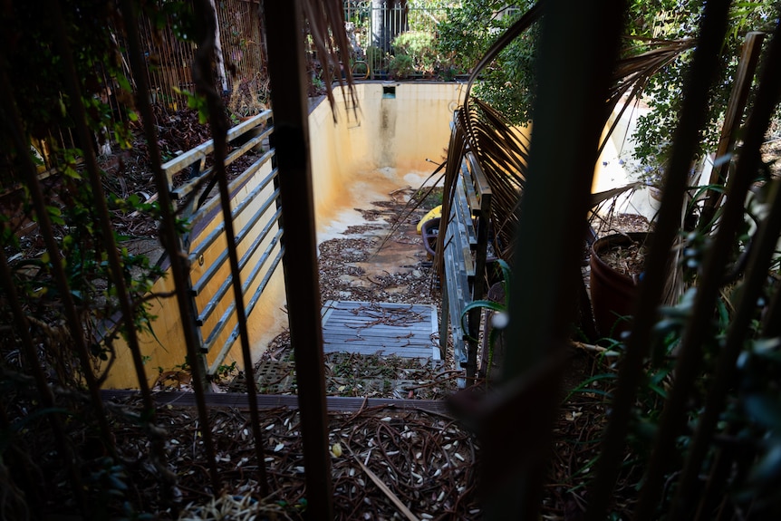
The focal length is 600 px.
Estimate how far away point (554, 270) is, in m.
1.032
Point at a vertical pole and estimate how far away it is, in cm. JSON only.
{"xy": [733, 119], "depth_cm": 244.6}
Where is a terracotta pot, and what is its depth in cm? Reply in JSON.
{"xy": [612, 286], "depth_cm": 269.4}
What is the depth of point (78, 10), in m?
1.582
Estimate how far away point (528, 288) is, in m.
1.049
